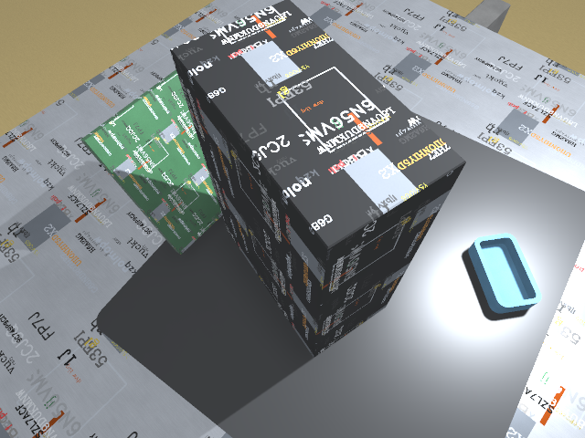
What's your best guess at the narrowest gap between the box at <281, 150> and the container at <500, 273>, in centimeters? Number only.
10.2

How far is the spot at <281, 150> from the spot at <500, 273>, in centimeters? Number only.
32.1

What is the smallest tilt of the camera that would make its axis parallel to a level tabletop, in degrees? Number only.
61

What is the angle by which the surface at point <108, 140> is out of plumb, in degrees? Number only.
31

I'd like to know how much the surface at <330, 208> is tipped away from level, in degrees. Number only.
0

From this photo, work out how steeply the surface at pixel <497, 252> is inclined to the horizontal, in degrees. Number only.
0

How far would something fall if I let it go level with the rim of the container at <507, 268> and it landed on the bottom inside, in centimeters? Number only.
1.4

